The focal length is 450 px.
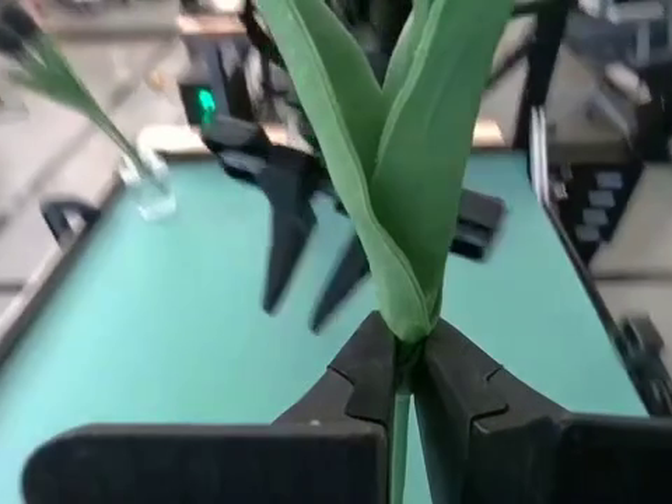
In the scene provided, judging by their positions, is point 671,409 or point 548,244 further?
point 548,244

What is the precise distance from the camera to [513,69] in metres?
0.750

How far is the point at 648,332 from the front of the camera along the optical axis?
0.469 m

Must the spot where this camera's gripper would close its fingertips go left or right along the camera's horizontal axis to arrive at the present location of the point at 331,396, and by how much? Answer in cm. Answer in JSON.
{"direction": "left", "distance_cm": 1.7}

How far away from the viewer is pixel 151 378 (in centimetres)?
52.9

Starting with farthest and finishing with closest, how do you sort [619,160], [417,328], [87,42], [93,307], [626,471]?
1. [87,42]
2. [619,160]
3. [93,307]
4. [417,328]
5. [626,471]

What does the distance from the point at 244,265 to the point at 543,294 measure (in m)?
0.417

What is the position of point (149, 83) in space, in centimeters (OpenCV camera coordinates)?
(-141.9, -128.6, 353.6)

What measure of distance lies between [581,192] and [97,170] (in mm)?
2569

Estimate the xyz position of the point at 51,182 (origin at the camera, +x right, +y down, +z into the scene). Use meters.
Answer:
(-1.543, -0.376, 2.539)

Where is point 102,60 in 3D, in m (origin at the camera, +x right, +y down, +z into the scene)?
(-1.984, -1.632, 3.974)

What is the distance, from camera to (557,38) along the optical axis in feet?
2.195

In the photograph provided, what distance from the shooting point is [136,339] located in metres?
0.573

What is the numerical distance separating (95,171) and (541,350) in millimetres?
2686

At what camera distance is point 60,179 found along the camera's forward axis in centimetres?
256.0

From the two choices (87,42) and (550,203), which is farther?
(87,42)

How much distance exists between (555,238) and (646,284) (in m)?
1.378

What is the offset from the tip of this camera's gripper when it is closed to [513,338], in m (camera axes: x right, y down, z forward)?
(0.199, 0.084, 0.428)

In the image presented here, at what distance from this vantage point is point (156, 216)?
0.766m

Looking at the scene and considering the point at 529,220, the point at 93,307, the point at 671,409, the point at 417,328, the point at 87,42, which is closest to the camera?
the point at 417,328

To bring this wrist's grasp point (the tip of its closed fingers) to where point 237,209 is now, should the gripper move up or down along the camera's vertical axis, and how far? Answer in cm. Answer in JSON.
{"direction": "up", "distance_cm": 9.1}

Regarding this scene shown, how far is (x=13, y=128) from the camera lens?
10.057ft

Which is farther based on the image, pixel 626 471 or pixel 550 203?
pixel 550 203

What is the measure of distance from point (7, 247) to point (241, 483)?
8.416 ft

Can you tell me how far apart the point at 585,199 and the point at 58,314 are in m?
0.897

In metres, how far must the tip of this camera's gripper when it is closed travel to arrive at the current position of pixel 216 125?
0.214

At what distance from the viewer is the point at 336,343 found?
551 millimetres
